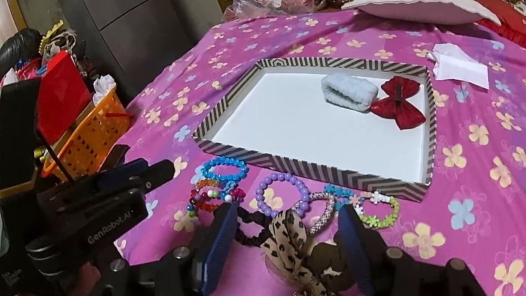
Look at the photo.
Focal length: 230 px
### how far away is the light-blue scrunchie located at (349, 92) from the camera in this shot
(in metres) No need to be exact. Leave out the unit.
0.31

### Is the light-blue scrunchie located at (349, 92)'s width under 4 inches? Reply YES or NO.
YES

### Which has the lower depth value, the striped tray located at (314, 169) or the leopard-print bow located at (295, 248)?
leopard-print bow

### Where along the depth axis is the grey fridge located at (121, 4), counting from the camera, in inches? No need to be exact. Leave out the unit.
33

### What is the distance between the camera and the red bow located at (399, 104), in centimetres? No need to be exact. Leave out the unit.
29

